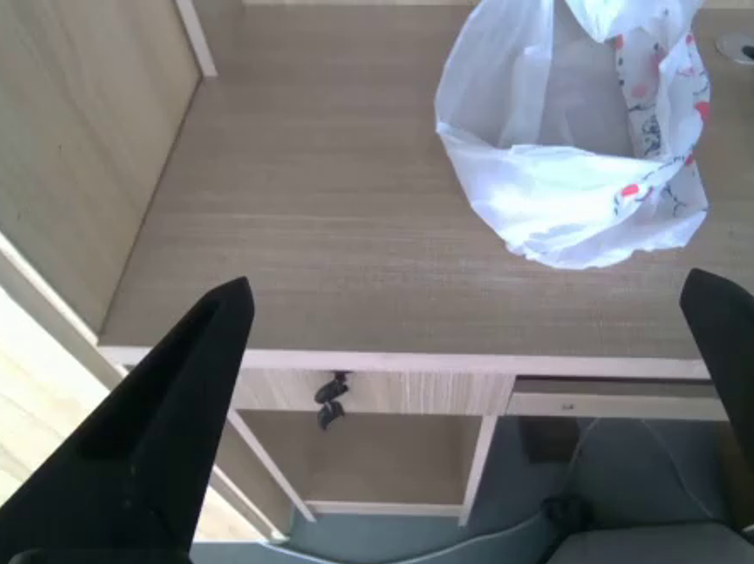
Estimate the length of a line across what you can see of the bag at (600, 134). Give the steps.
Real size: about 21.6 cm
Edge pixels: (439, 134), (700, 134)
Size in the image = 700 - 439 = 261 px
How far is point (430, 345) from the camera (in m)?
0.42
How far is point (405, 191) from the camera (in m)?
0.51
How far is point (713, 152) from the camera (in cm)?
53.8
